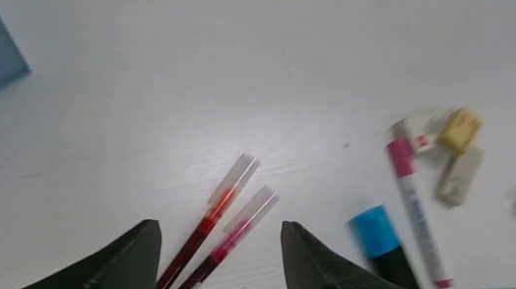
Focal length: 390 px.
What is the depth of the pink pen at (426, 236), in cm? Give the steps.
Physical size ~ 12.2 cm
Opposite edges: (396, 140), (443, 288)
Size in the image = sqrt((443 - 396)**2 + (288 - 140)**2) = 155 px
Depth = focal length * physical size / size in the image = 390 * 12.2 / 155 = 30.7 cm
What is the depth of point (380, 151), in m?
0.314
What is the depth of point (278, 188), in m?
0.288
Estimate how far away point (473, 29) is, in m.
0.362
